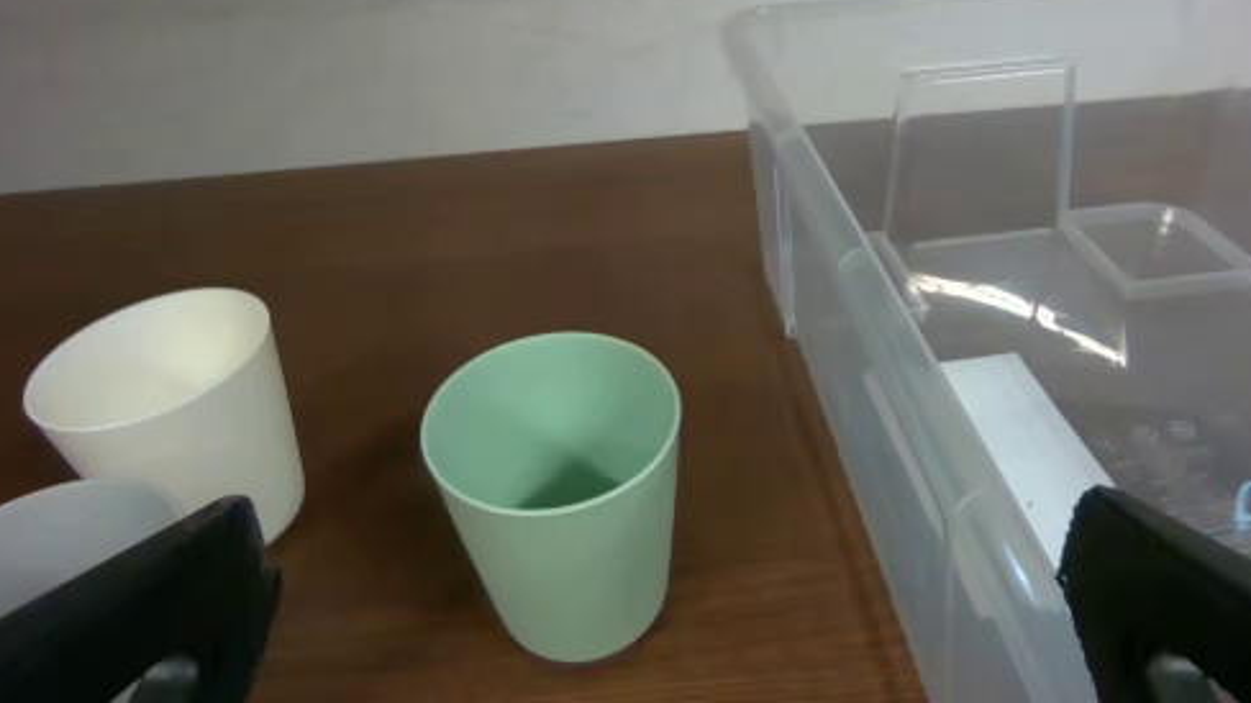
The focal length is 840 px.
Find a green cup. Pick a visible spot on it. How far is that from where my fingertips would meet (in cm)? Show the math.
Where the fingertips would meet: pixel (668, 538), depth ≈ 9.5 cm
Green cup: pixel (552, 422), depth ≈ 29.1 cm
Ahead = object depth - fingertip depth = 29.1 - 9.5 = 19.6 cm
Right of the fingertips ≈ -4.2 cm
Down from the fingertips ≈ 2.8 cm
Total distance = √(ahead² + right² + down²) = √(19.6² + (-4.2)² + 2.8²) = 20.2 cm
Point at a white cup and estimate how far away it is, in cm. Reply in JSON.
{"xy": [106, 398], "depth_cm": 30.4}
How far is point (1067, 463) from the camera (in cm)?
32.0
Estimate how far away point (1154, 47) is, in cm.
42.7
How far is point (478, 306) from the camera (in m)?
0.448
